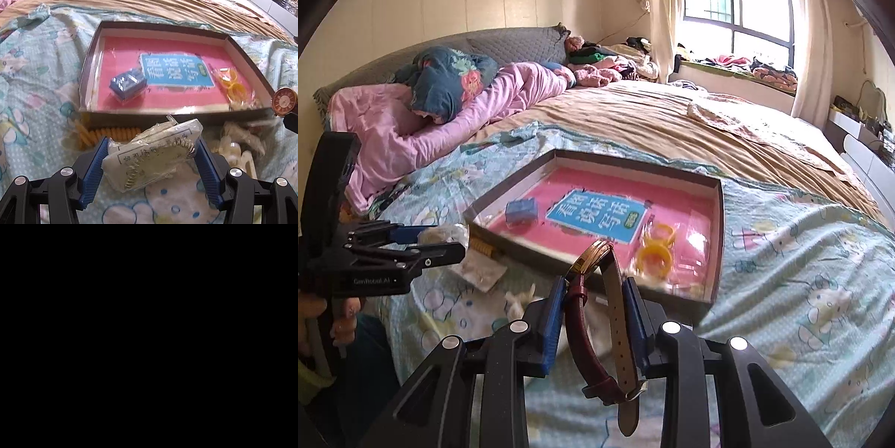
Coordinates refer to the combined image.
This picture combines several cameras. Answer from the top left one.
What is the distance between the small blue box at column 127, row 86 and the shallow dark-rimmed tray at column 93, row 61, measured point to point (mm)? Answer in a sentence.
The distance of the small blue box at column 127, row 86 from the shallow dark-rimmed tray at column 93, row 61 is about 85 millimeters.
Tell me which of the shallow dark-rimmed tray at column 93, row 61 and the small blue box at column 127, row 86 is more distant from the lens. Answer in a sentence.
Out of the shallow dark-rimmed tray at column 93, row 61 and the small blue box at column 127, row 86, the one further from the camera is the shallow dark-rimmed tray.
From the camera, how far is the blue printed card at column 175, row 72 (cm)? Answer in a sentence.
Along the camera's viewing axis, the blue printed card at column 175, row 72 is 27.8 centimeters out.
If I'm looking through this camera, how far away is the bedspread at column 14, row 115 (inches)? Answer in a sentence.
The camera is separated from the bedspread at column 14, row 115 by 6.8 inches.
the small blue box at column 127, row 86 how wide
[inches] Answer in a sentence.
The span of the small blue box at column 127, row 86 from edge to edge is 1.8 inches.
